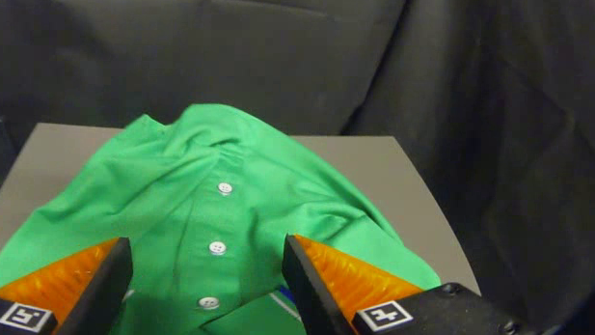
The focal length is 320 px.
<question>i need the depth for the green shirt located at (203, 205)
(1) 18.4 cm
(2) 11.5 cm</question>
<answer>(1)</answer>
<question>Depth check: is the grey worktop located at (405, 177) in front of pixel (165, 26) from the camera's point of view?
(1) Yes
(2) No</question>
<answer>(1)</answer>
<question>Let me know the depth of pixel (184, 15).
(1) 92.8 cm
(2) 55.3 cm</question>
<answer>(2)</answer>
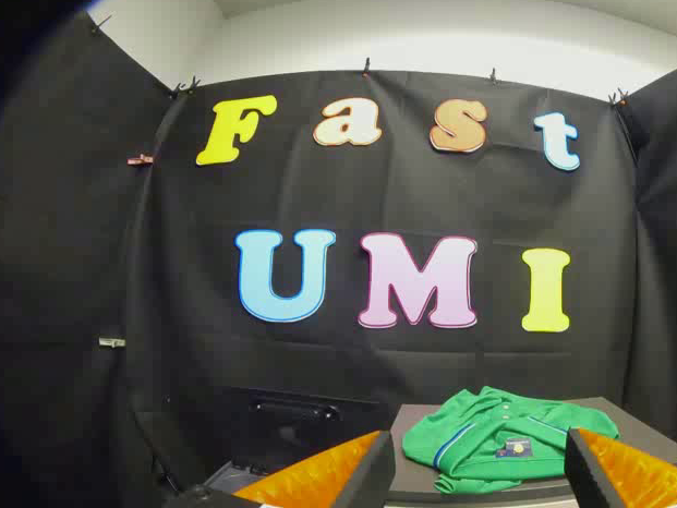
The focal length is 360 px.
<question>i need the depth for the folded green shirt located at (497, 438)
(1) 31.1 cm
(2) 14.6 cm</question>
<answer>(1)</answer>
<question>Depth check: is pixel (647, 491) in front of the black raised panel located at (290, 425) from the camera's point of view?
(1) Yes
(2) No</question>
<answer>(1)</answer>
<question>Let me know the depth of pixel (549, 215).
(1) 61.1 cm
(2) 98.7 cm</question>
<answer>(2)</answer>
